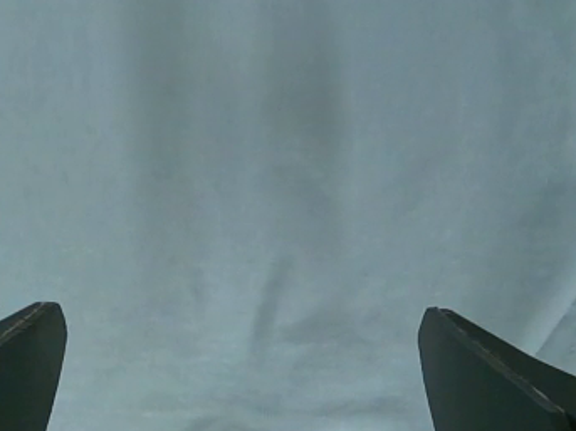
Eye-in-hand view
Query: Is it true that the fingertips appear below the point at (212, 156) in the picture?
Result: Yes.
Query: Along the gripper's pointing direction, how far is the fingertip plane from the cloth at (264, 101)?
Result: It's 111 millimetres.
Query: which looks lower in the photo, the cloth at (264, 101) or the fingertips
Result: In the photo, the fingertips appear lower than the cloth at (264, 101).
